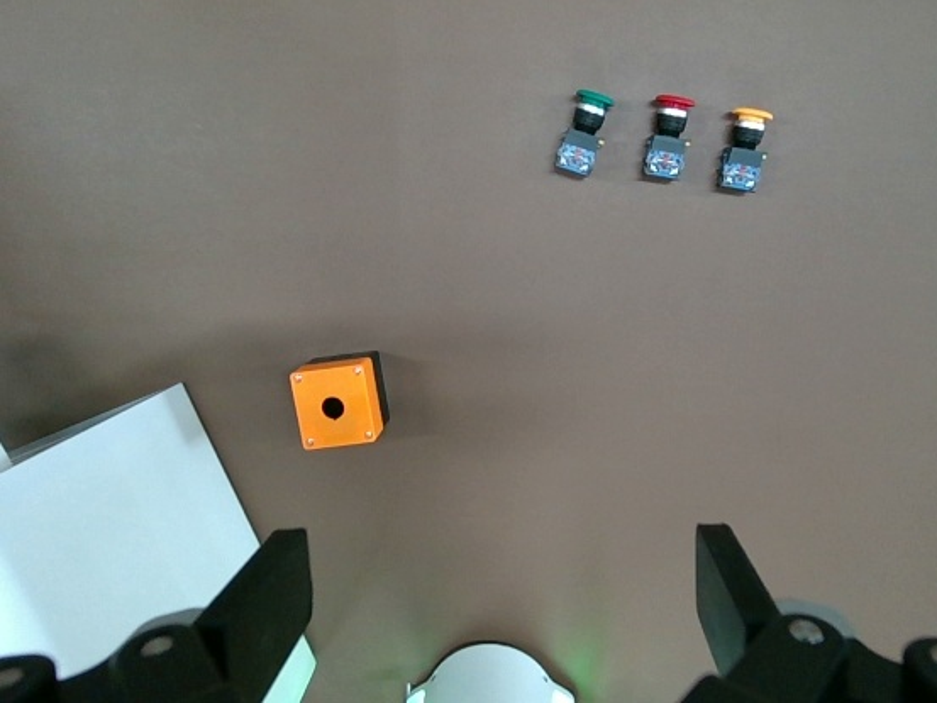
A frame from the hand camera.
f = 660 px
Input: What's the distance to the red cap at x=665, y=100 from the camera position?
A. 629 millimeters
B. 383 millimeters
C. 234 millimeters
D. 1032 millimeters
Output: A
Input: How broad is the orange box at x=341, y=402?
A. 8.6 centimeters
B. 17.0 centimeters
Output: A
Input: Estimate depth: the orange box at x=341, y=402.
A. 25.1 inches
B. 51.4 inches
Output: A
